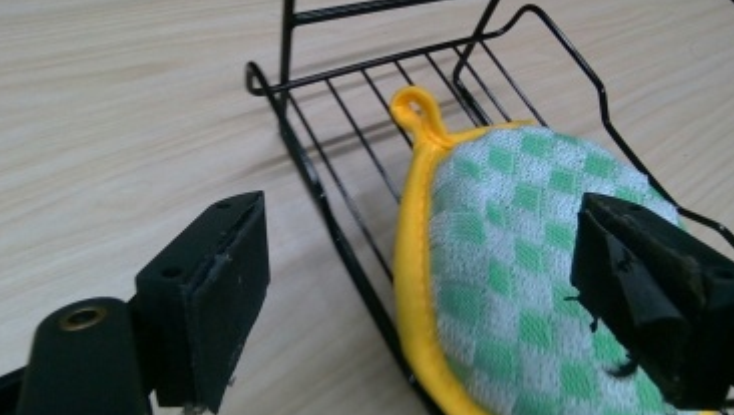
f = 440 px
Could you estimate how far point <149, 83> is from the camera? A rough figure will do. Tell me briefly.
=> Looks like 204 millimeters.
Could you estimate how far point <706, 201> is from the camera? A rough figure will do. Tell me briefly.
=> Looks like 247 millimeters.
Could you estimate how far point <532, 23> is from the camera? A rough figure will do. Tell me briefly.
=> Looks like 285 millimeters.
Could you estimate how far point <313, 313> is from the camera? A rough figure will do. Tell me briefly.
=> Looks like 173 millimeters.
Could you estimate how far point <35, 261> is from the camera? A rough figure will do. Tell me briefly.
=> Looks like 161 millimeters.
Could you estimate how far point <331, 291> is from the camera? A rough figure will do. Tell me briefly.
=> Looks like 178 millimeters.
